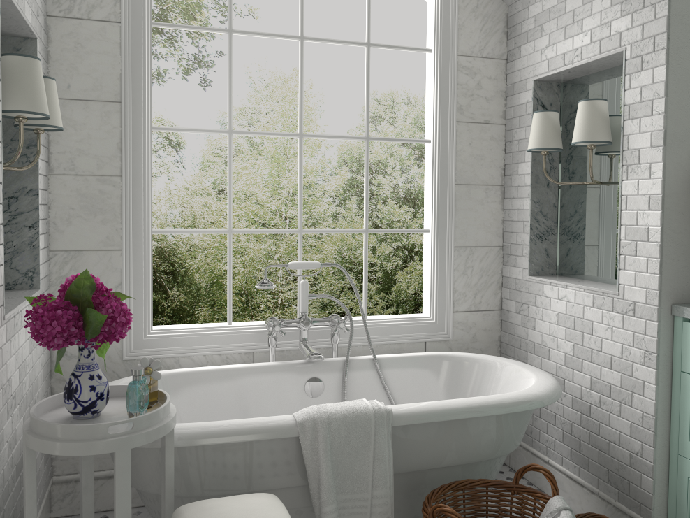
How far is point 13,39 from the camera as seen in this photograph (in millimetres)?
2617

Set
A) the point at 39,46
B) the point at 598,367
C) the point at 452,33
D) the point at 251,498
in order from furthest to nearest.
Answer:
1. the point at 452,33
2. the point at 598,367
3. the point at 39,46
4. the point at 251,498

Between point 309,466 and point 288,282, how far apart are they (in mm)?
6377

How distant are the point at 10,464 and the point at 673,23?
3.04 metres

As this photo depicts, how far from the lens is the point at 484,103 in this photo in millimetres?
3615

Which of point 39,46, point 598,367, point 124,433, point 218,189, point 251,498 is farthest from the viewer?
point 218,189

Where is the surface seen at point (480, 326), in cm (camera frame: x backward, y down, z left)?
(-373, 41, -81)

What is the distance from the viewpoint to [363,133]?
8.73m

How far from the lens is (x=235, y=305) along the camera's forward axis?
27.5 feet

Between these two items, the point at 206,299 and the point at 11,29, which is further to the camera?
the point at 206,299

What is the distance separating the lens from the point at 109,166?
119 inches

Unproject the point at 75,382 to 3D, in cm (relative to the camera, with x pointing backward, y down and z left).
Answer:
(-193, 38, 83)

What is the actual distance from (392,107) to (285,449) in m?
7.17

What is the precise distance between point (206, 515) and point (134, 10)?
2.36 metres

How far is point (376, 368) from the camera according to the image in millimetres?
3220

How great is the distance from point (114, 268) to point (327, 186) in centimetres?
572

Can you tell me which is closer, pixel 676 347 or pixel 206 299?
pixel 676 347

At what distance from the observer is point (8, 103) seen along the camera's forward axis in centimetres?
209

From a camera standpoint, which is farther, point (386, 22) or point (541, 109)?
point (386, 22)

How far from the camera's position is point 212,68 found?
317 inches

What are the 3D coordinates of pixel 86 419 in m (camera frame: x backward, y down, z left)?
(-1.95, 0.50, 0.81)

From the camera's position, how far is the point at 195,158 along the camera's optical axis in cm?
807

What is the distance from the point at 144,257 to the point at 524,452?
93.1 inches
